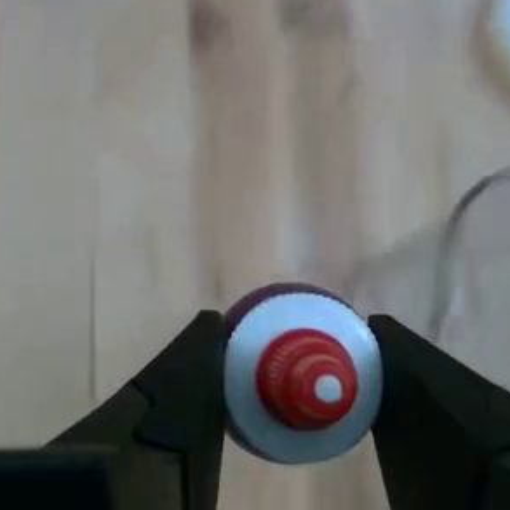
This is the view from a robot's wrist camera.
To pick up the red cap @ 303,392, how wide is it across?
~1.5 cm
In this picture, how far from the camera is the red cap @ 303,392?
~8.4 cm
